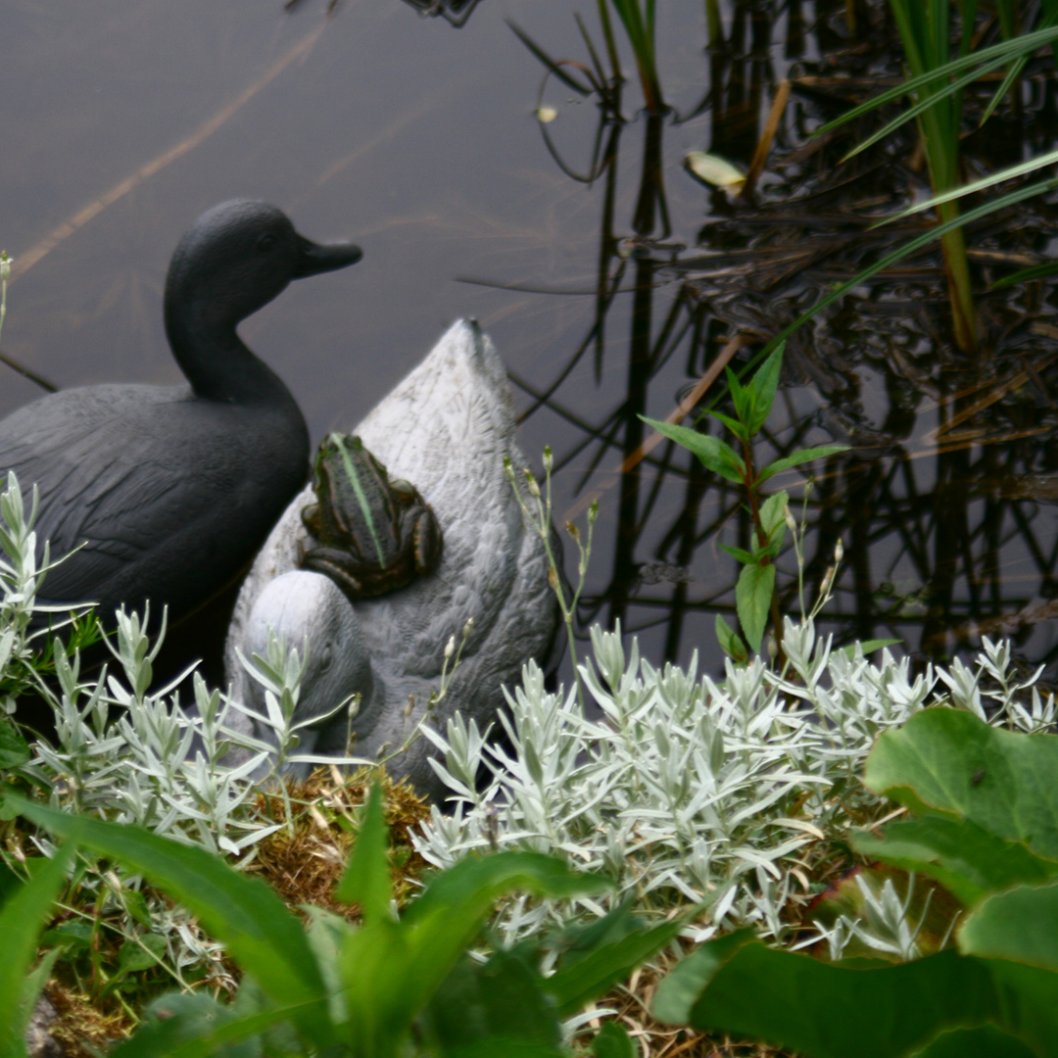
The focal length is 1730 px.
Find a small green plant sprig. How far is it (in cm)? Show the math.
Location: (755, 502)
Endpoints: (730, 368), (755, 650)
Apparent size = sqrt((755 - 730)**2 + (650 - 368)**2) = 283 px
True size ~ 12.5 cm
Distance from the camera = focal length * true size / apparent size = 1730 * 12.5 / 283 = 76.4 cm
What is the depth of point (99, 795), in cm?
58.6
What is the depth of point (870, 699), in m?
0.591
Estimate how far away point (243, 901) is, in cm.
38.2
